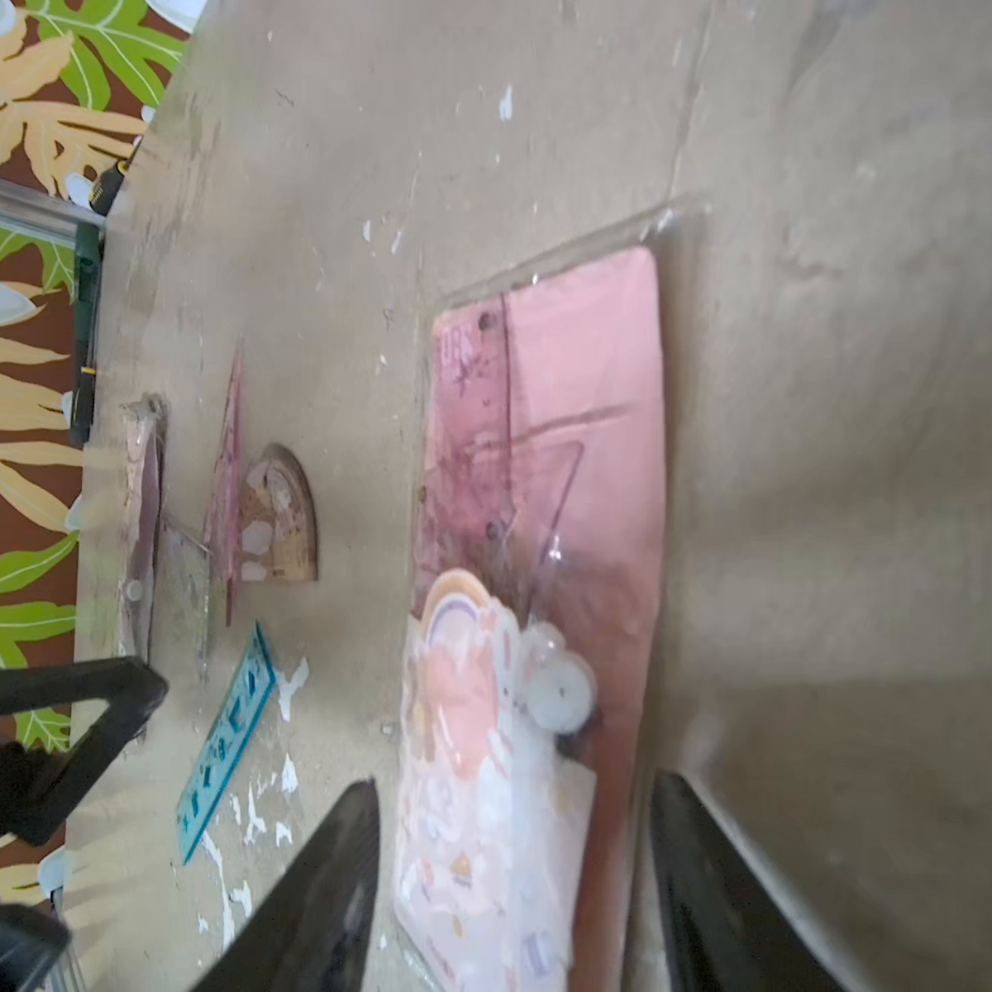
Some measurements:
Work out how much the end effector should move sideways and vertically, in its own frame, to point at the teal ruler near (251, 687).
The gripper should go 11.8 centimetres left and 9.7 centimetres down.
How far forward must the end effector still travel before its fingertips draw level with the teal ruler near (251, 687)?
Close to 12.5 centimetres.
